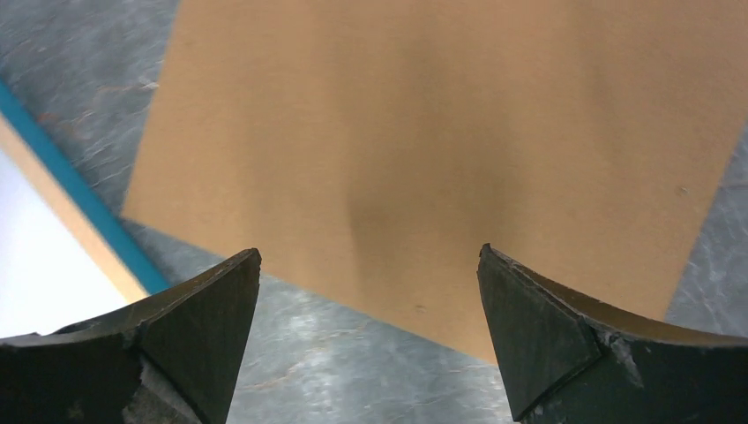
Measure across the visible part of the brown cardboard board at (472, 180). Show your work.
True span ≈ 32.2 cm
Opposite edges: (132, 180), (718, 180)
Span in pixels = 718 − 132 = 586 px
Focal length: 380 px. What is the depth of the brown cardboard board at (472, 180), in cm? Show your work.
Distance = focal length × true span ÷ span in pixels = 380 × 32.2 ÷ 586 = 20.9 cm
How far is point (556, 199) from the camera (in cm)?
19.7
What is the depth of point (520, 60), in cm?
19.7
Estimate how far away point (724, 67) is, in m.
0.183
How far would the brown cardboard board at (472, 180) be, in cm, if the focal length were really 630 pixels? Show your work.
Distance = focal length × true span ÷ span in pixels = 630 × 32.2 ÷ 586 = 34.6 cm
